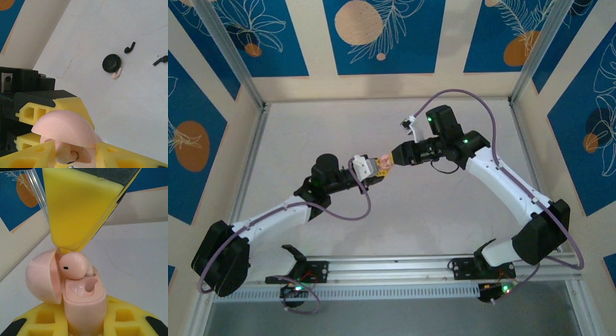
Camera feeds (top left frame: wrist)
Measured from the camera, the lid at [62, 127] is 9 cm away.
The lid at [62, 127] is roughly 2 cm across.
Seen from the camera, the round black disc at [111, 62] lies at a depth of 38 cm.
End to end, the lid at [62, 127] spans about 4 cm.
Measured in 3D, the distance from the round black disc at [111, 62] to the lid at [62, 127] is 32 cm.
